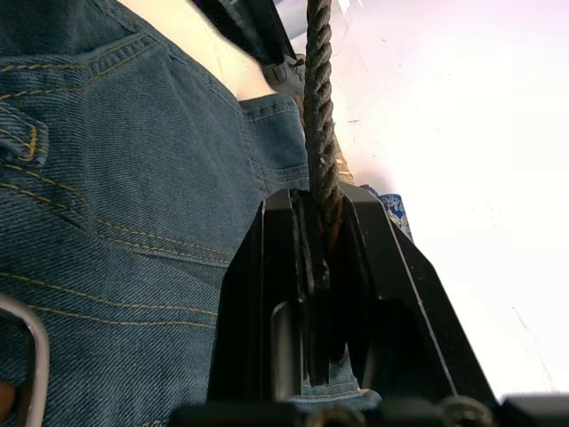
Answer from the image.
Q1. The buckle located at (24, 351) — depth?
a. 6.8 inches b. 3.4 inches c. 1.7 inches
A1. b

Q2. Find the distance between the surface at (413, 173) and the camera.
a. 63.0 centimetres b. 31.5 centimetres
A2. a

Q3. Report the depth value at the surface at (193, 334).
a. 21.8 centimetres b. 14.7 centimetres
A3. b

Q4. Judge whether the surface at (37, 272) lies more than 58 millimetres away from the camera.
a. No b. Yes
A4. b

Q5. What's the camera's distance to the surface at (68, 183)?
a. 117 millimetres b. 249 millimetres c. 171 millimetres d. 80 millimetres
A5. a

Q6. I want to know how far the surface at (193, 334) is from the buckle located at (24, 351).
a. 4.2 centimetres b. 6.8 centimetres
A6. b

